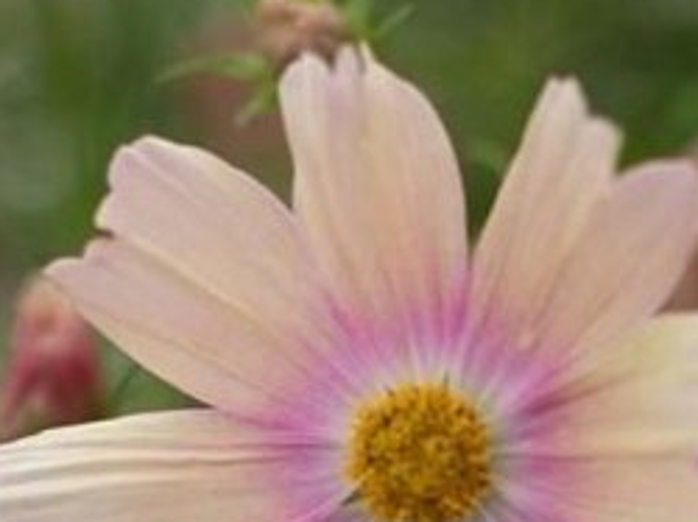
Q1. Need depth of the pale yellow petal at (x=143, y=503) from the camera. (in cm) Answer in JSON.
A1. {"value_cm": 36.6}

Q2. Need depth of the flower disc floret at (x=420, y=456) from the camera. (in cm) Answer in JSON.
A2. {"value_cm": 37.9}

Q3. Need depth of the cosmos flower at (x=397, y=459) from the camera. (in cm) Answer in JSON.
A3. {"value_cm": 37.9}

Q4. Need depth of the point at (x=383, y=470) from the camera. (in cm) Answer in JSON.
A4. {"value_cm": 37.8}

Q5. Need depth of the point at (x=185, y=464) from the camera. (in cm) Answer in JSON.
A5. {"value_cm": 36.9}

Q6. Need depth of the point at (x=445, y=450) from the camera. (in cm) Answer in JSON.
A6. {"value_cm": 37.7}

